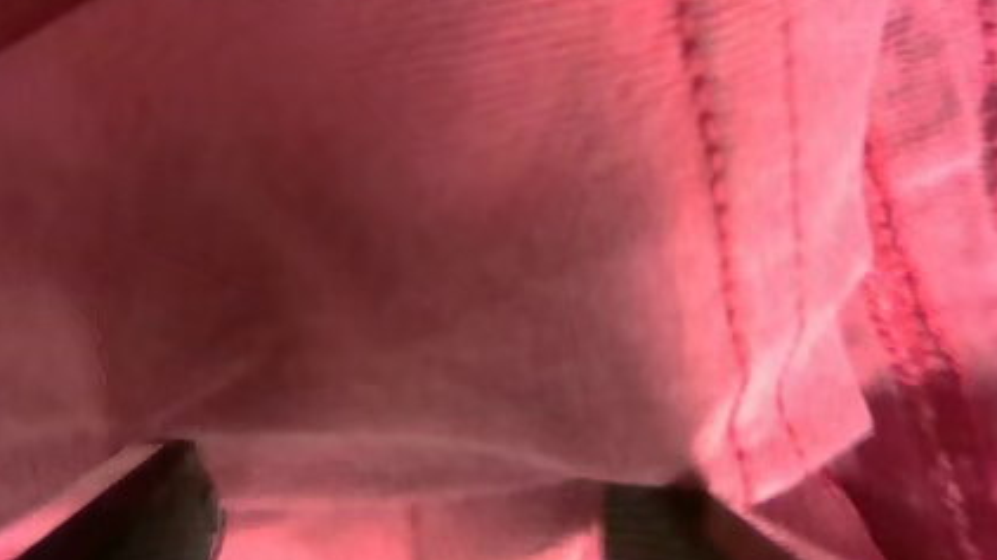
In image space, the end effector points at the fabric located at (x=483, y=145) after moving up.
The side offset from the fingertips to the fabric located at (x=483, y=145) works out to 7 mm to the right.
